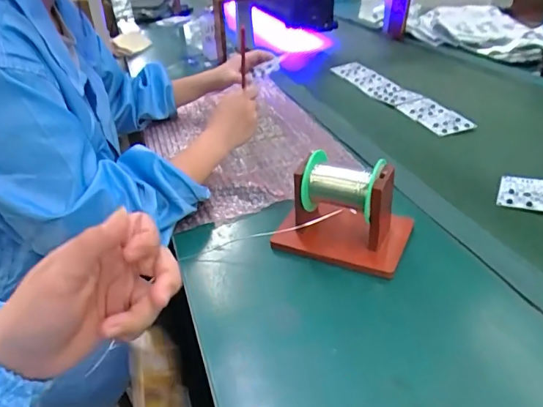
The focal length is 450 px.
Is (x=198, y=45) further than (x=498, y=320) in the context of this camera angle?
Yes

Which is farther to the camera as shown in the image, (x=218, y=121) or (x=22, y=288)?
(x=218, y=121)

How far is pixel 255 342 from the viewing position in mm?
408

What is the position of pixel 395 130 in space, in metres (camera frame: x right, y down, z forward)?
(0.202, -0.120, 0.757)

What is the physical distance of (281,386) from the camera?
37.0 centimetres

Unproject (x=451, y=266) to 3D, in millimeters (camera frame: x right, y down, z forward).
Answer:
(179, 63, 465)

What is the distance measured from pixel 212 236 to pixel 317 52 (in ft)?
2.639

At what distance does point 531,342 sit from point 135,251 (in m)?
0.334

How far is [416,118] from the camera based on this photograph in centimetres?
81.4

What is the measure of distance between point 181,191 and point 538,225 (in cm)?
41.8

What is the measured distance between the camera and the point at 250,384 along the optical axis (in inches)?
14.64

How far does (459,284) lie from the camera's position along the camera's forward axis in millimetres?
447

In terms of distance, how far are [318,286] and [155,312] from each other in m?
0.211

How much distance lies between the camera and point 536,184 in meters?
0.601

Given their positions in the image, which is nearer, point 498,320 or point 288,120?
point 498,320

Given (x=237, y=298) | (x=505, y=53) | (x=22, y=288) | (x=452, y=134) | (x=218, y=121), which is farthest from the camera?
(x=505, y=53)

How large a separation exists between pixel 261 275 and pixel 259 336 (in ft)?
0.259

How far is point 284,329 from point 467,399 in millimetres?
153

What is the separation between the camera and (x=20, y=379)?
0.854 ft

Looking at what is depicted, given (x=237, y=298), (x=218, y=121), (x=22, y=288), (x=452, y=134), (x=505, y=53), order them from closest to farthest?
1. (x=22, y=288)
2. (x=237, y=298)
3. (x=218, y=121)
4. (x=452, y=134)
5. (x=505, y=53)

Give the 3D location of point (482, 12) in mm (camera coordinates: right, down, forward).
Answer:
(569, -517, 1267)

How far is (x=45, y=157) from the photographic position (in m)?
0.471

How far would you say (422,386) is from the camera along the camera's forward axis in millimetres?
363
